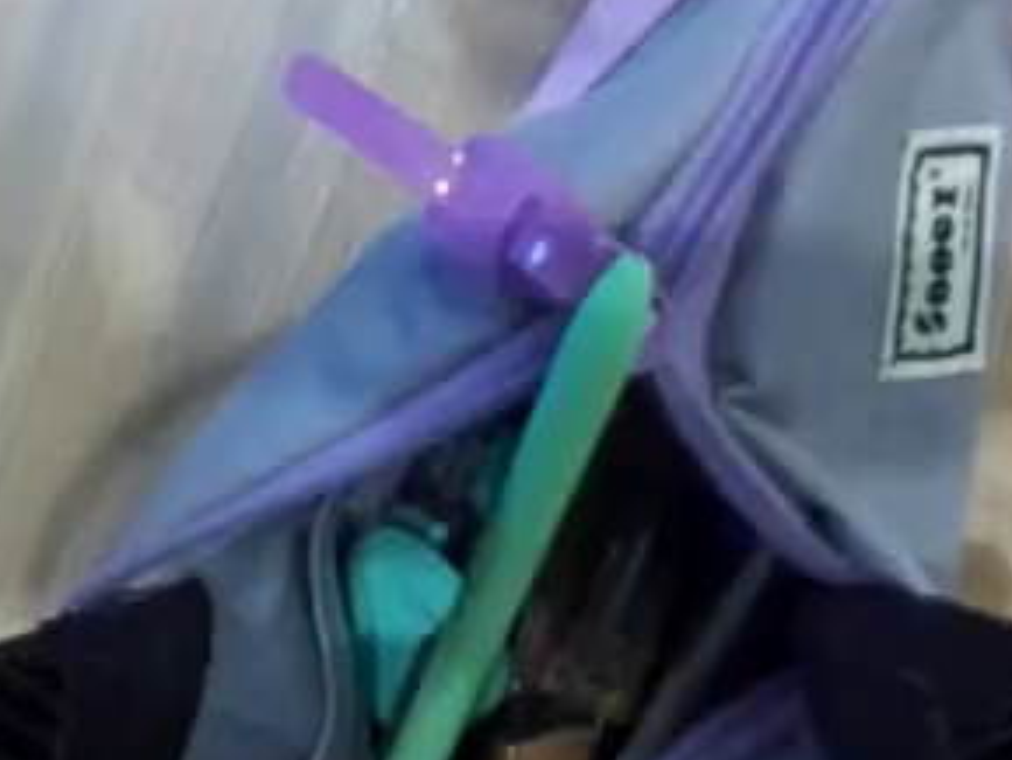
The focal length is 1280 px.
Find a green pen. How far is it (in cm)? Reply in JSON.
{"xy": [604, 330], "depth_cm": 19.0}
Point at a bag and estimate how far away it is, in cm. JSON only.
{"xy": [775, 120], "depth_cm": 18.7}
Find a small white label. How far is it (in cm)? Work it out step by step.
Position in the image: (947, 218)
Opposite edges: (932, 376), (951, 131)
Span in pixels = sqrt((951 - 932)**2 + (376 - 131)**2) = 246 px
True span ~ 4.1 cm
Distance from the camera = focal length * true span / span in pixels = 1280 * 4.1 / 246 = 21.3 cm
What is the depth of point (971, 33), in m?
0.200
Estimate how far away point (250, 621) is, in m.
0.207
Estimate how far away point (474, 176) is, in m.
0.199
